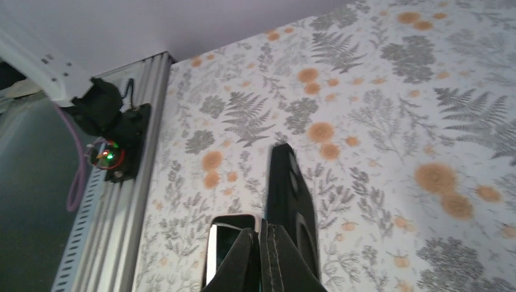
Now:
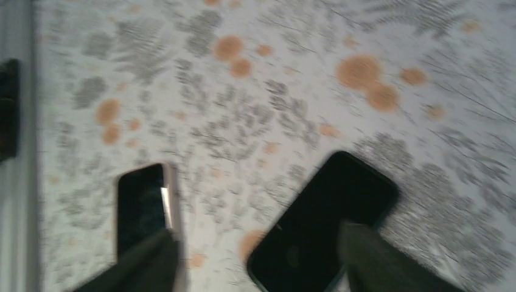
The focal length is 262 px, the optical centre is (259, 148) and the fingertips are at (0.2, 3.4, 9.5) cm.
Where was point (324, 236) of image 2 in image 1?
out of view
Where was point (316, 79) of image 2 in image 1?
[395, 175]
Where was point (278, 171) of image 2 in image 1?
[353, 247]
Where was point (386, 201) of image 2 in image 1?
out of view
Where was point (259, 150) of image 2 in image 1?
[338, 225]
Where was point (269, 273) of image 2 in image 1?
out of view
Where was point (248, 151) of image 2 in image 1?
[328, 224]
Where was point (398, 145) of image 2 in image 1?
[471, 254]
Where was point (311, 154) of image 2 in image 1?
[385, 240]
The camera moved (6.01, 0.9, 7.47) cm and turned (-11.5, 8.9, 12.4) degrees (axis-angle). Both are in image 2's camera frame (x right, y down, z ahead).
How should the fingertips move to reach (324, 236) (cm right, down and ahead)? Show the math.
Match in image 1: out of view, so can't triangulate
Estimated depth: about 24.2 cm
Right of the camera = (x - centre x) * depth / focal length = (324 - 259) * 24.2 / 262 = 6.0 cm
Down from the camera = (y - centre y) * depth / focal length = (236 - 148) * 24.2 / 262 = 8.1 cm
From the fingertips = (right, down, depth) - fingertips = (6.0, 8.1, 24.2) - (0.2, 3.4, 9.5) = (5.8, 4.7, 14.7) cm
Between the fingers? no
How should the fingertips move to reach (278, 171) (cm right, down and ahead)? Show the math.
Match in image 1: (353, 247)
Lens distortion: small
With the camera's turn undone = (353, 247) rotated by (11.5, -8.9, -12.4) degrees = (318, 172)
Shift in x = 318 - 278 = 40 px
Pixels from centre = 318 - 259 = 59 px
Depth = (focal length * move right - pixels from centre * move ahead) / shift = (262 * 6.01 - 59 * 7.47) / 40 = (1574.62 - 440.73) / 40 = 1133.89 / 40 = 28.3 cm
Right of the camera = (x - centre x) * depth / focal length = (278 - 259) * 28.3 / 262 = 2.1 cm
Down from the camera = (y - centre y) * depth / focal length = (171 - 148) * 28.3 / 262 = 2.5 cm
From the fingertips = (right, down, depth) - fingertips = (2.1, 2.5, 28.3) - (0.2, 3.4, 9.5) = (1.9, -0.9, 18.8) cm
Between the fingers? no
